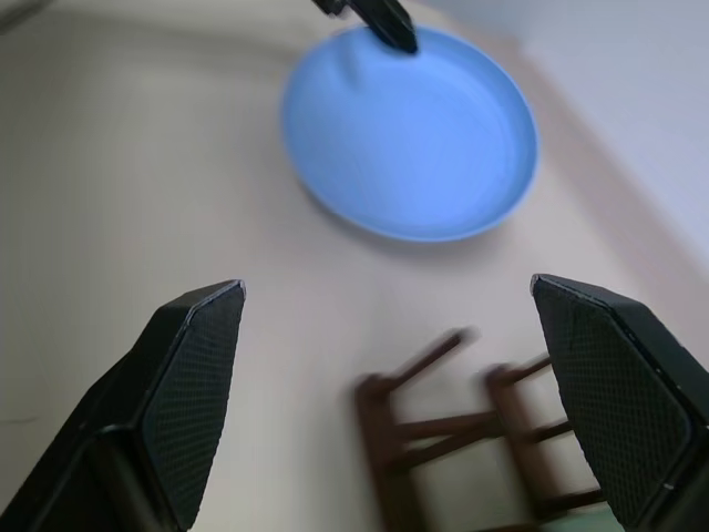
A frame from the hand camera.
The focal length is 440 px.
please estimate depth for the surface at (639, 488)
A. 3.8 cm
B. 6.6 cm
Answer: B
What distance separates the surface at (345, 458) from the camera?
A. 80.2 cm
B. 24.4 cm
C. 44.2 cm
D. 145.4 cm
Answer: B
Okay, the surface at (538, 480) versus the surface at (412, 59): which one's closer to the camera?
A. the surface at (412, 59)
B. the surface at (538, 480)
Answer: B
please estimate depth for the surface at (430, 478)
A. 14.7 cm
B. 8.5 cm
C. 25.2 cm
Answer: C
